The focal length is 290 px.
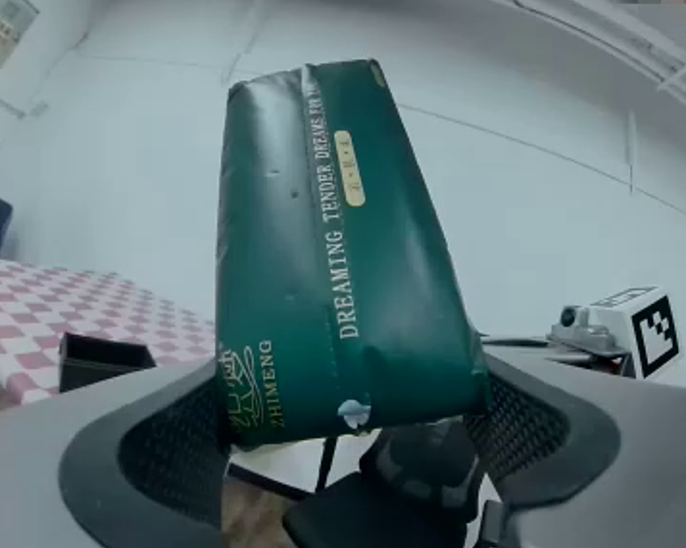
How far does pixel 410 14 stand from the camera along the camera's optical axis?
1343 mm

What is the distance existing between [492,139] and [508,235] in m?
0.522

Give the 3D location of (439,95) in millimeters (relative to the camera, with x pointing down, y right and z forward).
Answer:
(-958, 531, 1328)

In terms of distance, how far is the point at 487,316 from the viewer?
4.294 ft

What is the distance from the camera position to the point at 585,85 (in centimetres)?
127.1

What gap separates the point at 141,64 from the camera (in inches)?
57.64

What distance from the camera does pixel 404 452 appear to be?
1102mm

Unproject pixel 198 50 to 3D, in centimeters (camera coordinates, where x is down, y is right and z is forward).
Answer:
(-142.0, -98.3, 143.3)

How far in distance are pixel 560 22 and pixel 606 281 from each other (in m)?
1.441

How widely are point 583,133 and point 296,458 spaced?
7.764 feet

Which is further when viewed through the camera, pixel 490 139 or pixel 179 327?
pixel 490 139

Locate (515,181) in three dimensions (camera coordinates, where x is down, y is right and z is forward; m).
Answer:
(-0.445, 0.898, 1.301)

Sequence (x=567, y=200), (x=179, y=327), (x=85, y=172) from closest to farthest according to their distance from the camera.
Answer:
(x=179, y=327) → (x=567, y=200) → (x=85, y=172)

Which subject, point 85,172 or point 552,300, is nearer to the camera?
point 552,300

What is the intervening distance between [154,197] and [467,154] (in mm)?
1725

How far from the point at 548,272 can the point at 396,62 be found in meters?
1.420

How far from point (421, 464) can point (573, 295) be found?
3.578 ft

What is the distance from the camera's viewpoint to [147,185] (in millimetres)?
1435

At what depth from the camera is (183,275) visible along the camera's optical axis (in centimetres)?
140.8

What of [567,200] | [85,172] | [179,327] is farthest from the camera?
[85,172]

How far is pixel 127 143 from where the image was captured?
1451 mm

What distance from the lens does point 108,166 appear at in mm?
1456
